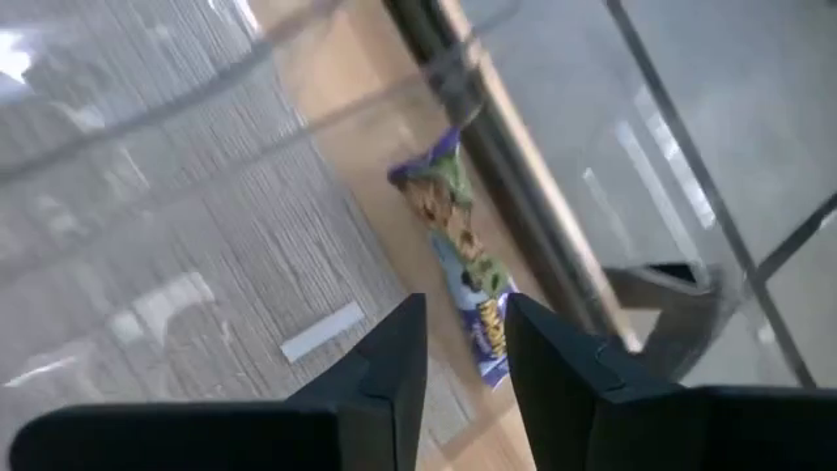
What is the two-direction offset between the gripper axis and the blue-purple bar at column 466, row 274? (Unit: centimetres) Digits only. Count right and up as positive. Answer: 1.0, -3.8
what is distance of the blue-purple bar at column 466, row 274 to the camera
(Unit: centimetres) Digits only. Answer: 21.8
